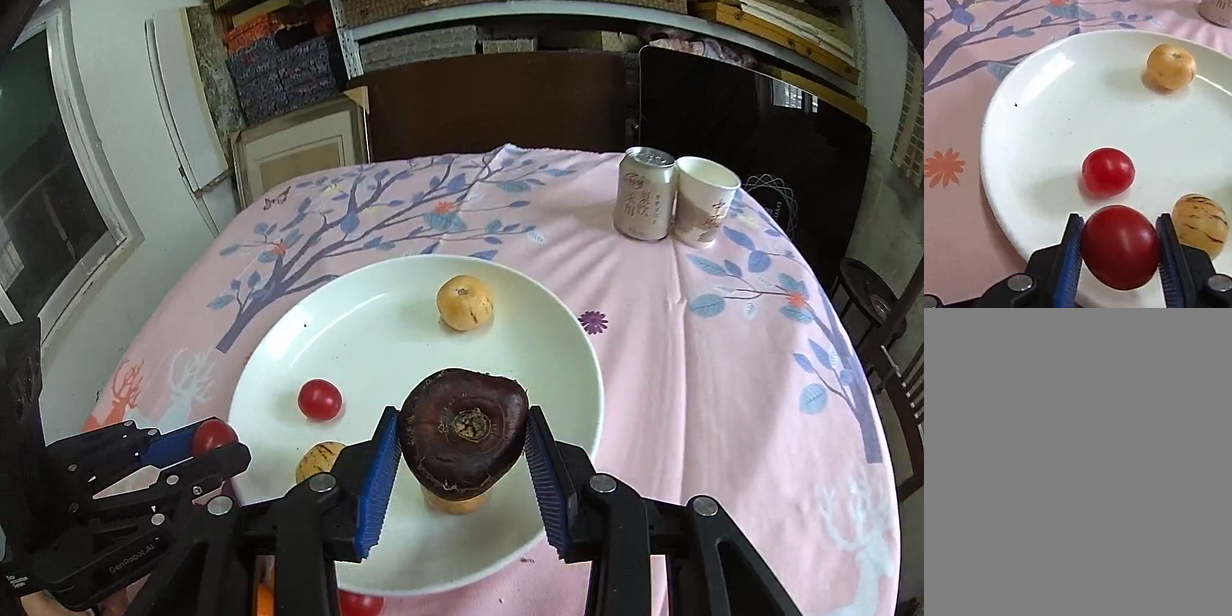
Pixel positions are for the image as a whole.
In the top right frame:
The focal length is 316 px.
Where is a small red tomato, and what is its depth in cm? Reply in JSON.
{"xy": [1108, 172], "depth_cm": 18.0}
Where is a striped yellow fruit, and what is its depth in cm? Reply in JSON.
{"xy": [1200, 225], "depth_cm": 14.9}
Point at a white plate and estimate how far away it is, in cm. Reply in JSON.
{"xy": [1041, 96], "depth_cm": 23.4}
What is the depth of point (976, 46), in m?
0.290
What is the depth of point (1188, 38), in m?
0.376
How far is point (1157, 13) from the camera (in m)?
0.406
